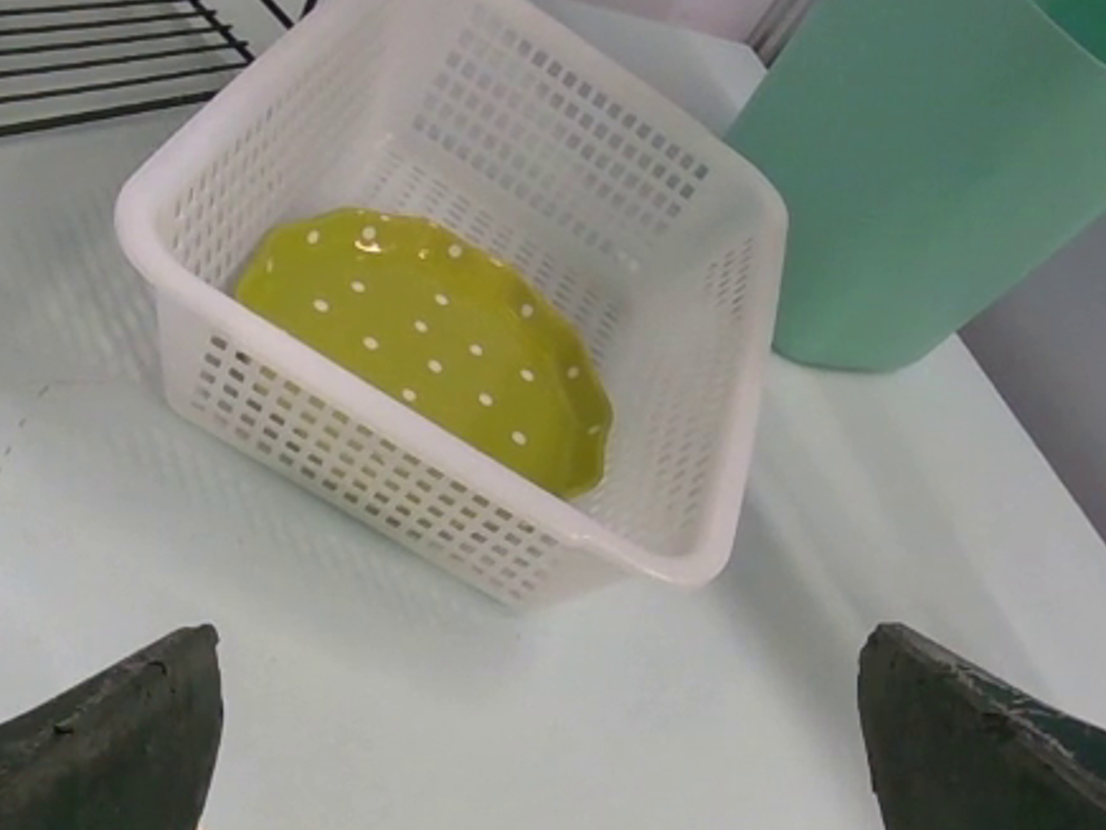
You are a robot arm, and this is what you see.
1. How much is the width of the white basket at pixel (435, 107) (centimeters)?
Somewhere near 26.8 cm.
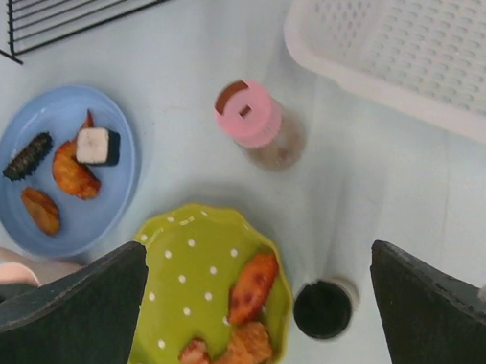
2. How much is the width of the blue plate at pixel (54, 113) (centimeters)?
Somewhere near 19.7 cm.
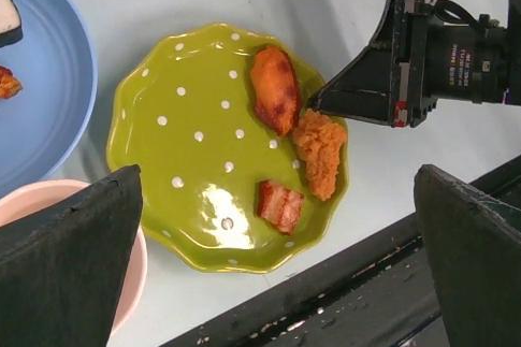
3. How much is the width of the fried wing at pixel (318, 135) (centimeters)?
Somewhere near 3.6 cm.
